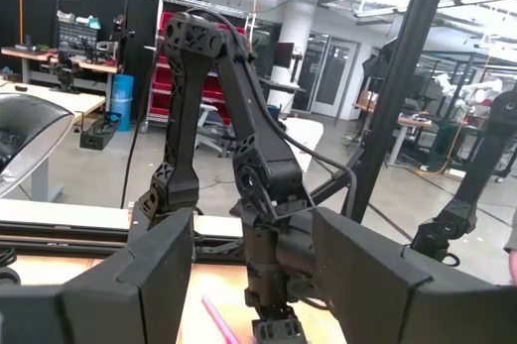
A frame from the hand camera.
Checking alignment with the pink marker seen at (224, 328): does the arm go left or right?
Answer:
left
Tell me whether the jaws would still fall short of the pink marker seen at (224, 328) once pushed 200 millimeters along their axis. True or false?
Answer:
true
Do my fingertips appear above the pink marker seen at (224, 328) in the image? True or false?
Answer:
true
